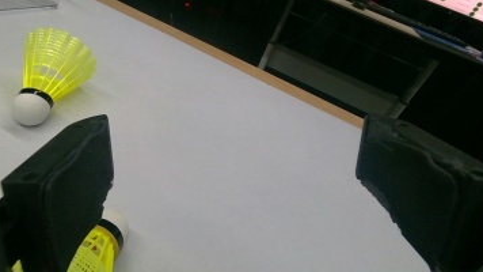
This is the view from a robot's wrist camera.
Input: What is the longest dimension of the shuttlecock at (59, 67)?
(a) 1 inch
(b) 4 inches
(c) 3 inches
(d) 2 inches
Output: (c)
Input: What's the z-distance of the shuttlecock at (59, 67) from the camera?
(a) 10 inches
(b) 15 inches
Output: (a)
